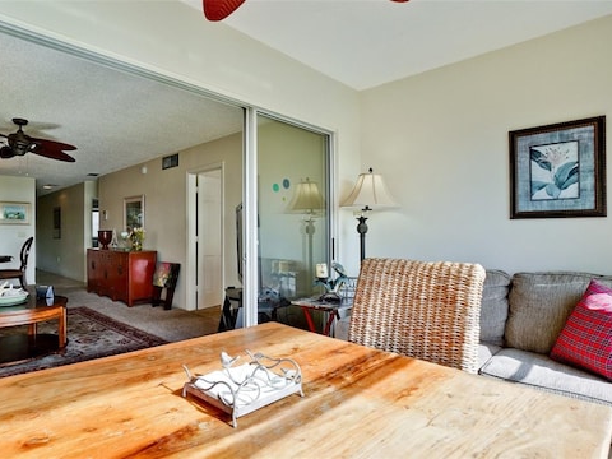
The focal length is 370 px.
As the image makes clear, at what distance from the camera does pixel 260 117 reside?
9.36ft

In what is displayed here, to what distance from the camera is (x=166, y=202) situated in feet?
18.1

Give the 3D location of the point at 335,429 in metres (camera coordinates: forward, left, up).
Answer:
(0.74, -0.06, -0.39)

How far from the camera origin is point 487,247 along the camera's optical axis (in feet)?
10.1

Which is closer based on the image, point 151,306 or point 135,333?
point 135,333

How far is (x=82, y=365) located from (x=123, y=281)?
488 centimetres

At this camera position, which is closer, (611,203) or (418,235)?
(611,203)

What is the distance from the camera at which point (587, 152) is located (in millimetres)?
2675

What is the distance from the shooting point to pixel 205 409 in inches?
31.5

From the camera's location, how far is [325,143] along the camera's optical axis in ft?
11.6

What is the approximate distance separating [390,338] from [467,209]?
6.79 ft

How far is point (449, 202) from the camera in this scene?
3.24 m

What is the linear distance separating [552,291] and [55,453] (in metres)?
2.67

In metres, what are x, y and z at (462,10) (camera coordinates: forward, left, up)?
(2.46, -0.99, 1.40)

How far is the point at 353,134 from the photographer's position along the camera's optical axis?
3.71 metres

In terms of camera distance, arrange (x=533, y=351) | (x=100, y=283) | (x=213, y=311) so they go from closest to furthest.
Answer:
(x=533, y=351) < (x=213, y=311) < (x=100, y=283)

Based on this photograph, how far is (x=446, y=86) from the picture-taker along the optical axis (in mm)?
3257

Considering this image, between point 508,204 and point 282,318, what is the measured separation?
78.5 inches

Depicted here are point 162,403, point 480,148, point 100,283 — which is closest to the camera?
point 162,403

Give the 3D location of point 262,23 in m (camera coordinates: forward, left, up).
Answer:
(2.49, 0.30, 1.39)

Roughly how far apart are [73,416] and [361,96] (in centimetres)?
365

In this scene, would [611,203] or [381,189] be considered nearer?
[611,203]

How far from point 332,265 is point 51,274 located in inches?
341
